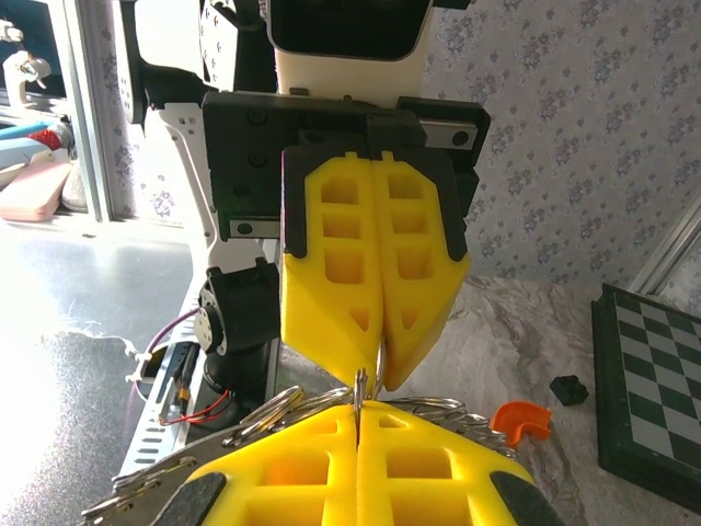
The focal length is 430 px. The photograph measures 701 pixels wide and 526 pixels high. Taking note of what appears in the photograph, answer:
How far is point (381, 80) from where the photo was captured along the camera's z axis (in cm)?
14.9

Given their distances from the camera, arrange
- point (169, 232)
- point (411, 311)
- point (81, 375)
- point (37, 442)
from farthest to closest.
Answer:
1. point (169, 232)
2. point (81, 375)
3. point (37, 442)
4. point (411, 311)

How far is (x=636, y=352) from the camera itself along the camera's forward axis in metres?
0.590

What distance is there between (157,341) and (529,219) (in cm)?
63.1

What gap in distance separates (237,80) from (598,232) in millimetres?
765

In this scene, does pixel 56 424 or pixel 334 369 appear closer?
pixel 334 369

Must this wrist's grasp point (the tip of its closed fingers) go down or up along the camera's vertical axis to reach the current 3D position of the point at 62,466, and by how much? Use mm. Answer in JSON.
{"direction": "down", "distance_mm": 144}

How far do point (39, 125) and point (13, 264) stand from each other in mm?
413

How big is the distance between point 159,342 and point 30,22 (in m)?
0.800

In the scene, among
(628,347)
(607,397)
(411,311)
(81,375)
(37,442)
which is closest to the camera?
(411,311)

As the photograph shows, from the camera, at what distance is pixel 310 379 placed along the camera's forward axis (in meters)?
0.500

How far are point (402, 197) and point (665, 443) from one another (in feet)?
1.698

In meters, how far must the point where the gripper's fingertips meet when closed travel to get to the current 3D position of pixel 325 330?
0.025

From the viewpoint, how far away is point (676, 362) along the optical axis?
0.587m

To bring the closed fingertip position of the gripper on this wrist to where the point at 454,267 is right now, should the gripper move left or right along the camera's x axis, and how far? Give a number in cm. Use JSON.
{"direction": "right", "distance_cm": 2.6}

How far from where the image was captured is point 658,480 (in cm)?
44.9

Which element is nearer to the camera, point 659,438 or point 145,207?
point 659,438

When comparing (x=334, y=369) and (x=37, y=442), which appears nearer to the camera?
(x=334, y=369)

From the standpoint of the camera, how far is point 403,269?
11.7 centimetres

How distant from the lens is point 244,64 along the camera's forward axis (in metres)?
0.235

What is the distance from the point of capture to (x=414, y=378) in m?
0.533

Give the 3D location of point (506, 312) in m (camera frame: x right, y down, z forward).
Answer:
(0.246, 0.079, 0.681)

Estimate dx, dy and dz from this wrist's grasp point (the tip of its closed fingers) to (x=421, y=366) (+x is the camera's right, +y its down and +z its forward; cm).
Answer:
(8.8, 9.7, 45.7)

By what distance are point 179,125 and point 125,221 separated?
0.333m

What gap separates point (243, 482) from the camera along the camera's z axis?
0.204 feet

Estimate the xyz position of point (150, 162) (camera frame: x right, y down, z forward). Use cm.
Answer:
(-31.0, -15.5, 65.5)

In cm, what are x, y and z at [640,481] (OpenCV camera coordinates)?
(31.2, 23.6, 45.8)
